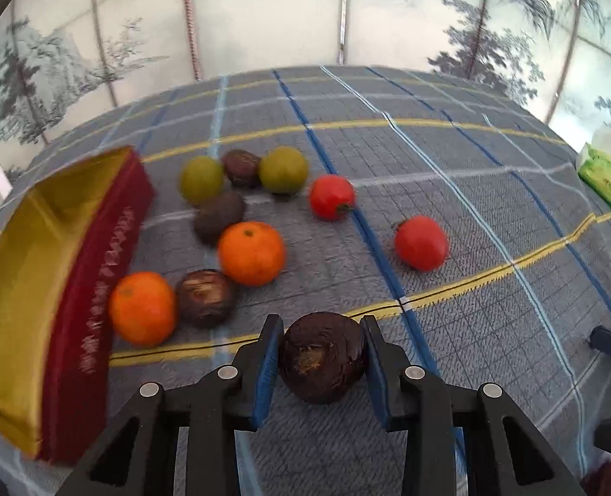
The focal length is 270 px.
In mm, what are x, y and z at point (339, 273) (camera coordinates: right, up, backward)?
(20, -15, -155)

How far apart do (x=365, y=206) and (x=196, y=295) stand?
13.1cm

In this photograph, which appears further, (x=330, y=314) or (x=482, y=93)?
(x=482, y=93)

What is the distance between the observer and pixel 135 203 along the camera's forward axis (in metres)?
0.176

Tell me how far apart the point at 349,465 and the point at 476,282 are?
13.5 cm

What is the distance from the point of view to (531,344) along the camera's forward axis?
115 mm

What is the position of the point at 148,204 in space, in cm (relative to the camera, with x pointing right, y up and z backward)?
(-13.6, 3.8, -20.0)

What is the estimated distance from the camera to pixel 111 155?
0.587ft

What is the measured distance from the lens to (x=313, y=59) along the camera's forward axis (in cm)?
75.0

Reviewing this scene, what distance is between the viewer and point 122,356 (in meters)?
0.121

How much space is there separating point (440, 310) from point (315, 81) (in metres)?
0.428

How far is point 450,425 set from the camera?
5.0 centimetres

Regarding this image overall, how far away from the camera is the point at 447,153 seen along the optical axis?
0.247 meters

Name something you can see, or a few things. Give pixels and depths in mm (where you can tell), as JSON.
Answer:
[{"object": "green tissue pack", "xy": [606, 176]}, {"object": "round fruit", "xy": [322, 357], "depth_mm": 95}, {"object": "red-and-gold tin", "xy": [37, 289]}, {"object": "plaid-clothed table", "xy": [470, 168], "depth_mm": 230}]

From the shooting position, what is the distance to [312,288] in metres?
0.149

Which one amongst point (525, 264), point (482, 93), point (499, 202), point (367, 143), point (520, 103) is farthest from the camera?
point (520, 103)

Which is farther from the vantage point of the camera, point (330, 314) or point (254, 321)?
point (254, 321)

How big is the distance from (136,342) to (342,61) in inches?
38.71
